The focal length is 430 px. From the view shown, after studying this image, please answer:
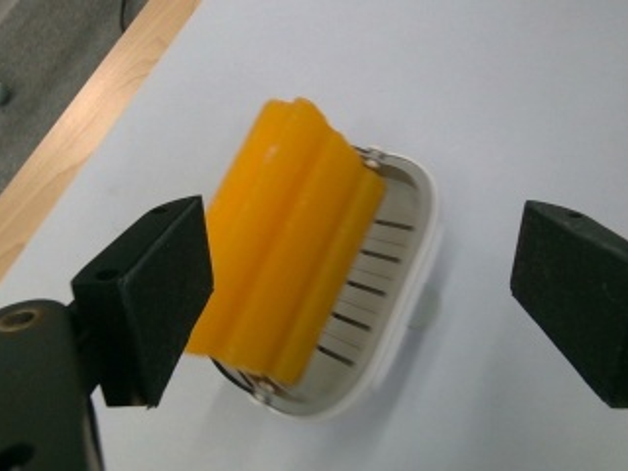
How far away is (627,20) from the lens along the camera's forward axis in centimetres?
25.6

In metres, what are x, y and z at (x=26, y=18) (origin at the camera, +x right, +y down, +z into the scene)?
(-0.849, -0.642, 1.293)

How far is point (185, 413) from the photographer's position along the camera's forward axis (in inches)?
9.18

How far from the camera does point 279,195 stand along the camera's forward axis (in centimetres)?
17.8

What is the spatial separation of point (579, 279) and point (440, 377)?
0.148 meters

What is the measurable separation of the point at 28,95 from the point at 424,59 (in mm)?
1292

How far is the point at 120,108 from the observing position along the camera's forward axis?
32.3 centimetres

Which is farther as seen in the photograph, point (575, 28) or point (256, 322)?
point (575, 28)

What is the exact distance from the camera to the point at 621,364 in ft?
0.242

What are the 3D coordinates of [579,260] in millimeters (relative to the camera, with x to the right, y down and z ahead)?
(53, 5, 83)

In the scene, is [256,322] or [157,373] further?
[256,322]

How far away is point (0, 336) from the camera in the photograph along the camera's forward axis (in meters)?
0.068

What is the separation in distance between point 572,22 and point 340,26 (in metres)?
0.149

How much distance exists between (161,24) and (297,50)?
127mm

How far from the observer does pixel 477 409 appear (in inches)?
8.22

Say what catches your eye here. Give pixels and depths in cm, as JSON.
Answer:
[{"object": "orange ridged soap bar", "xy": [297, 244], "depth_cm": 18.3}, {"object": "white slotted soap dish", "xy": [399, 295], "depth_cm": 18.5}]

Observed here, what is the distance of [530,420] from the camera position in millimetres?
204
